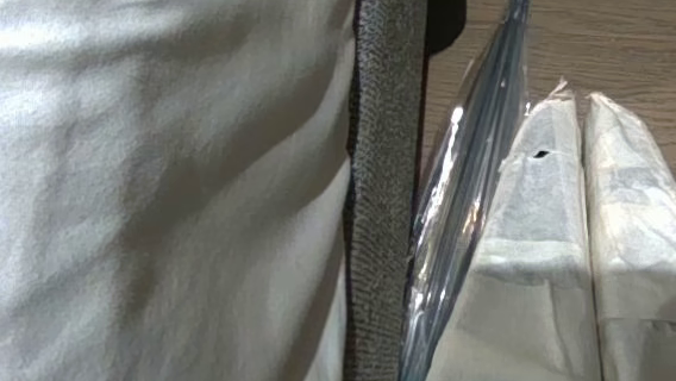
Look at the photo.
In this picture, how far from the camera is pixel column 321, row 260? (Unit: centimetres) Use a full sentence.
Along the camera's viewing axis, pixel column 321, row 260 is 32.9 cm out.
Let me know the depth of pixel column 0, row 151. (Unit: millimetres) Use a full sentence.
From where the picture was taken, pixel column 0, row 151 is about 175 mm away.
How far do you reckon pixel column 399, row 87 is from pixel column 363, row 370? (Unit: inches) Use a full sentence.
In the real scene, pixel column 399, row 87 and pixel column 363, row 370 are separated by 7.0 in, point to point.
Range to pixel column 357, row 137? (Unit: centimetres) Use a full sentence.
Measured from the camera, pixel column 357, row 137 is 40.0 cm away.
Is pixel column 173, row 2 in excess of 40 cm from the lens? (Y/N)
N
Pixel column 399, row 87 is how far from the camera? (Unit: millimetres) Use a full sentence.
The range from the camera to pixel column 399, row 87 is 494 mm.
